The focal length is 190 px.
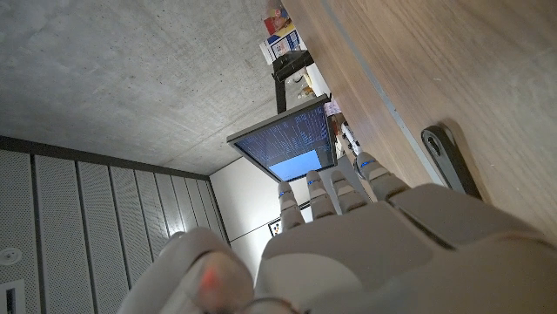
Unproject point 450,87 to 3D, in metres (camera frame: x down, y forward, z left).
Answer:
(-0.063, 0.168, -0.149)

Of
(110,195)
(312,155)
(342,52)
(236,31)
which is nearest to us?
(342,52)

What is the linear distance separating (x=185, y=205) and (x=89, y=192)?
0.812 m

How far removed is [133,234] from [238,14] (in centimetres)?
151.7

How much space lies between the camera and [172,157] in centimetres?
187.1

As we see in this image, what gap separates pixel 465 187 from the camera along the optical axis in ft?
0.624

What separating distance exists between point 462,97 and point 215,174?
2663 millimetres

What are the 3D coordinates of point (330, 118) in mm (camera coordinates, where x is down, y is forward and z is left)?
(-161, 700, -185)

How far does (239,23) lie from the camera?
104.4 centimetres

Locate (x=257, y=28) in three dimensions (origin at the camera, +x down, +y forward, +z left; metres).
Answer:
(-0.731, 1.111, 0.128)

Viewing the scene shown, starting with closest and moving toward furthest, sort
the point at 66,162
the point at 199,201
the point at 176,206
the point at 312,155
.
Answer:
1. the point at 312,155
2. the point at 66,162
3. the point at 176,206
4. the point at 199,201

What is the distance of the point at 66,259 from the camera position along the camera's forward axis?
1040mm

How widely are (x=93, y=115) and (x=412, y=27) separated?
156.6cm

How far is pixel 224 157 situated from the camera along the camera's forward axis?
2.328 meters

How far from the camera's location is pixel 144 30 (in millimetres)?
895

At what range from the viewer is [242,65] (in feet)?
4.228

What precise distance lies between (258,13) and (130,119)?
3.345 ft

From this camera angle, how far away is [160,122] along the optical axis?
1417mm

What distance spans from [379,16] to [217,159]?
88.24 inches

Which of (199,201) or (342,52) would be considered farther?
(199,201)

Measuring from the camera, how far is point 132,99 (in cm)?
116.9

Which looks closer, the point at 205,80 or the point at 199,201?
the point at 205,80

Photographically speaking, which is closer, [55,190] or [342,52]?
[342,52]
